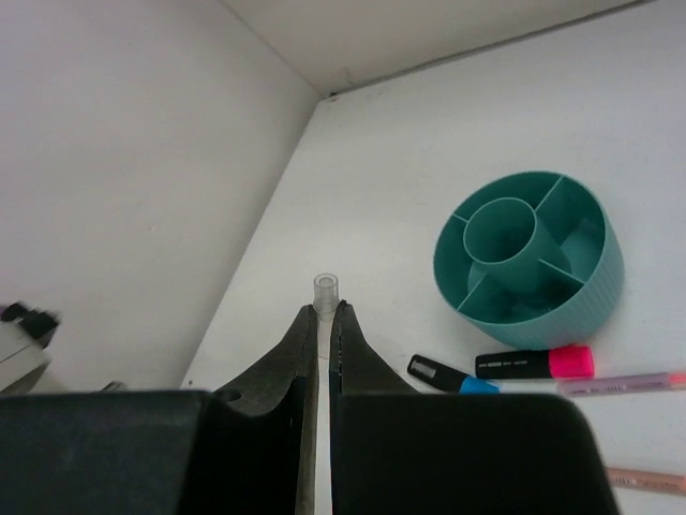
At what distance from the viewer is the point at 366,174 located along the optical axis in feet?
2.328

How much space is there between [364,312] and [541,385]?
9.59 inches

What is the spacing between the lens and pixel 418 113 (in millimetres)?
692

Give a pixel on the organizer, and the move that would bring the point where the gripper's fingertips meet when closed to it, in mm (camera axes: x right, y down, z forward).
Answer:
(584,305), offset (186, 15, 167)

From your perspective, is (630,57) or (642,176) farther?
(630,57)

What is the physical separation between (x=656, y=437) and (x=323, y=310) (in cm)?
31.9

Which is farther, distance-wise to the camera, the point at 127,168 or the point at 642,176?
the point at 127,168

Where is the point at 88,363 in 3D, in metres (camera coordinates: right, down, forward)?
(-0.437, 0.175, 0.714)

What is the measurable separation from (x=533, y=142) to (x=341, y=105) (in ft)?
1.543

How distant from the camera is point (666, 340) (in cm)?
33.4

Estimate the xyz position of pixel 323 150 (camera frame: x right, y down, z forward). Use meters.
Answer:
(-0.043, -0.217, 0.840)

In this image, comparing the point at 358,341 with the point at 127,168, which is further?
the point at 127,168

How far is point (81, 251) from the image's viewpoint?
27.54 inches

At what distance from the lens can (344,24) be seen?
2.464 feet

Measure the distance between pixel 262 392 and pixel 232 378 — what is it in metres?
0.662

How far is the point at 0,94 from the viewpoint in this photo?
623 millimetres

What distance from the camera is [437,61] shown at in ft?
2.412

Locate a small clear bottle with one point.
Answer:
(325,287)

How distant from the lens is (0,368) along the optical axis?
156mm
